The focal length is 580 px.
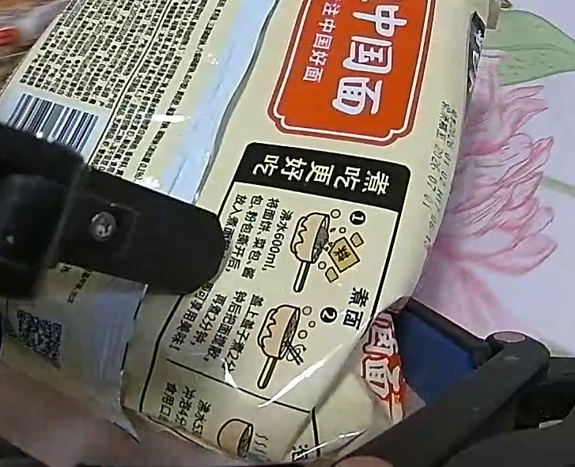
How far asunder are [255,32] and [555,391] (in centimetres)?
10.9

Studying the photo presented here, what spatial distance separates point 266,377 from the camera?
11.3 centimetres

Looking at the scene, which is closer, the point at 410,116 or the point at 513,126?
the point at 410,116

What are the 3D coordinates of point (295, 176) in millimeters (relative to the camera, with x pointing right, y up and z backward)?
(2, 12, -127)

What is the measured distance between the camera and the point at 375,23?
142 mm

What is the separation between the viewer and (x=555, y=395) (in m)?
0.09

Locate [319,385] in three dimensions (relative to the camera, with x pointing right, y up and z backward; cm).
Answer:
(0.7, -2.9, -11.2)

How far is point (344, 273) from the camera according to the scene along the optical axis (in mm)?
118

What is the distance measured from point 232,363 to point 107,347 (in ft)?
0.09

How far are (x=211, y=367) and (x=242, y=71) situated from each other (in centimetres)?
7.1

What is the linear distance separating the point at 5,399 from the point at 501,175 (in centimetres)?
20.4

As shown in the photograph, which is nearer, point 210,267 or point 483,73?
point 210,267

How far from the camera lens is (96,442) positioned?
0.624 ft

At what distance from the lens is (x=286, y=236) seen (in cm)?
12.2

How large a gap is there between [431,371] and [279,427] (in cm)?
3.1

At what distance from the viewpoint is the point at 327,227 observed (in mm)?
122

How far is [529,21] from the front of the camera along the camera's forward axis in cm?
24.3

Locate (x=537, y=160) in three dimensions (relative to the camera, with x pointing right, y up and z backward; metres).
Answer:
(0.098, 0.026, -0.215)

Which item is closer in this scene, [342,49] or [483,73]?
[342,49]

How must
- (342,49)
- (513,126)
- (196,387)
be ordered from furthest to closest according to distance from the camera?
(513,126) > (342,49) > (196,387)

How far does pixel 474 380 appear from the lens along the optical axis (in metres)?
0.08

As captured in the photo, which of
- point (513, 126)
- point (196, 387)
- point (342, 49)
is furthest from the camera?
point (513, 126)
